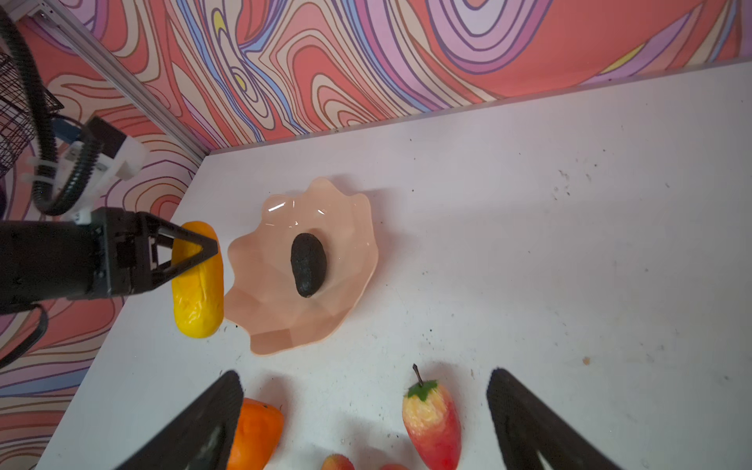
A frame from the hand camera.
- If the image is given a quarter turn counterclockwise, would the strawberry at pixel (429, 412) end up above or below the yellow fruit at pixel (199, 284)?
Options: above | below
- above
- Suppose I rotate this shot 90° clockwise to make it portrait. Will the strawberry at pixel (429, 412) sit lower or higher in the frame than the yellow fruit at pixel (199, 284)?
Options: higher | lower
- lower
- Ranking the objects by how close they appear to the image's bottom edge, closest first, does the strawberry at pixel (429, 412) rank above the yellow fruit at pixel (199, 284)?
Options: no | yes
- yes
